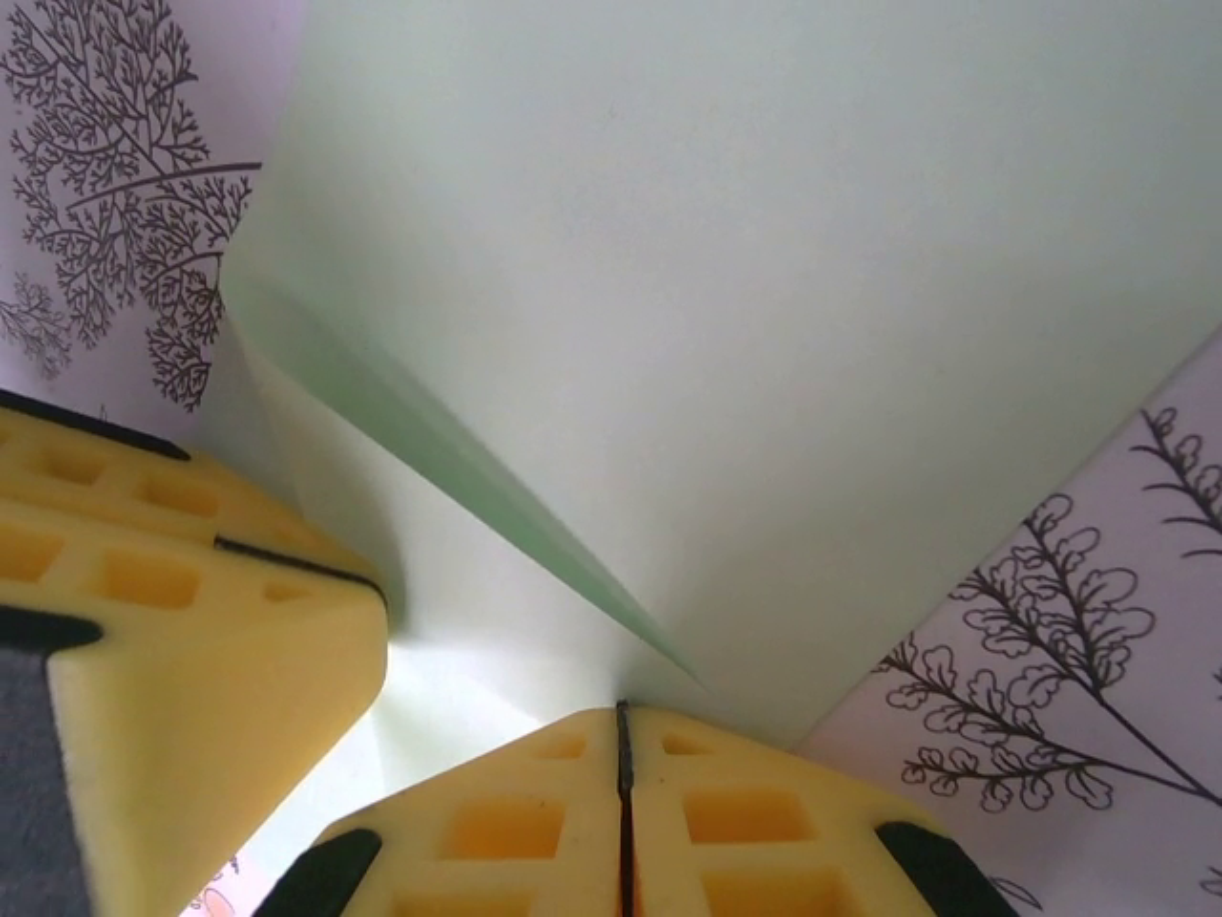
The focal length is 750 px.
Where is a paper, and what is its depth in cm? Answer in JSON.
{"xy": [787, 287], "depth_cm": 7.0}
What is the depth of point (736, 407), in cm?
7.6
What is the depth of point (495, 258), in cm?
8.4
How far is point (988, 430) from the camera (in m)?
0.065
